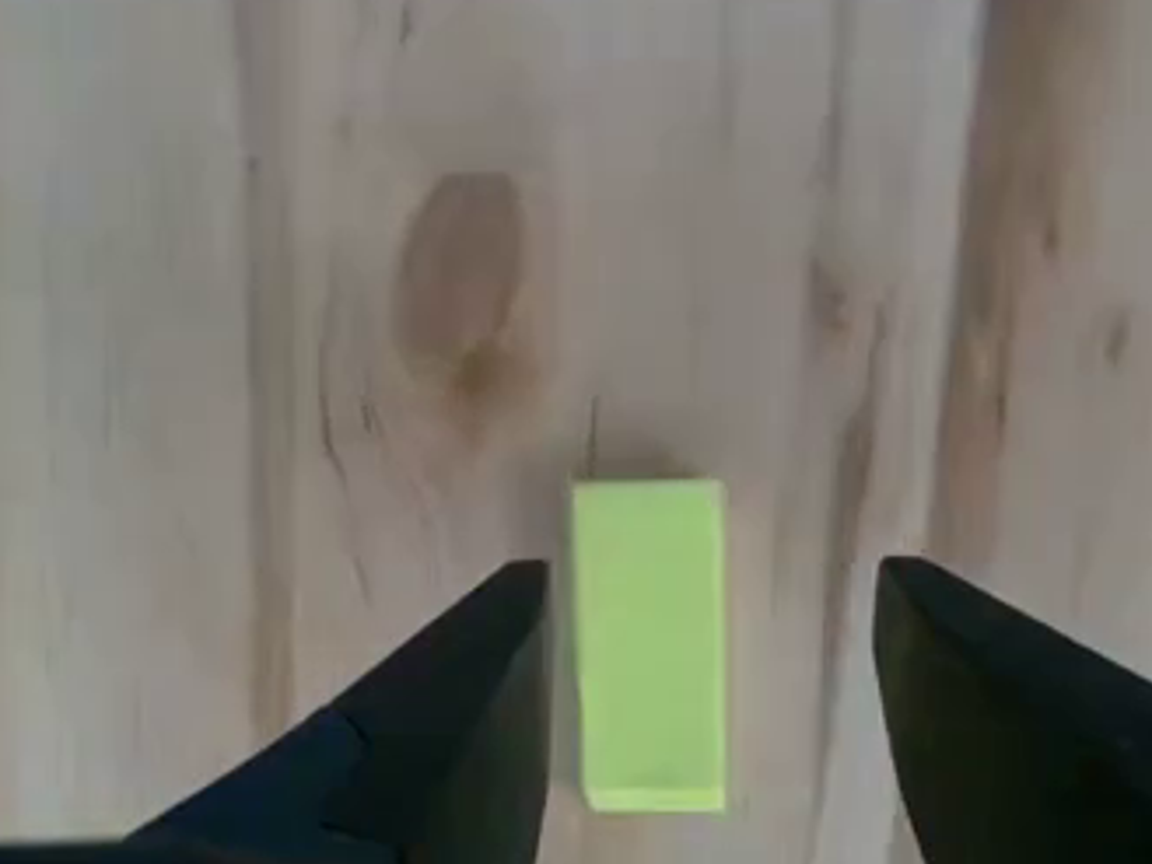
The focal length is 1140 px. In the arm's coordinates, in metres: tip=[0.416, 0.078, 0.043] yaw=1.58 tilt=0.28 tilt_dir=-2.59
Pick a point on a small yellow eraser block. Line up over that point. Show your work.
Small yellow eraser block: at (642, 519)
Where the gripper would land: (745, 519)
Error right in the image ~ -0.014 m
Error up in the image ~ 0.000 m
Image right, in the arm's axes = (cos(yaw), sin(yaw)) = (cos(1.58), sin(1.58)) = (-0.009, 1.000)
Image up, in the arm's axes = (-sin(yaw), cos(yaw)) = (-1.000, -0.009)
Move = error right * image right + error up * image up = -0.014 * (-0.009, 1.000) + 0.000 * (-1.000, -0.009) = (0.000, -0.014) m
Goal = tip + move = (0.416, 0.078) + (0.000, -0.014) = (0.416, 0.064) m
Length of the move = sqrt(0.000**2 + (-0.014)**2) = 0.014 m
Lined up to begin with (within 0.02 m)? 0.014 < 0.02, so yes
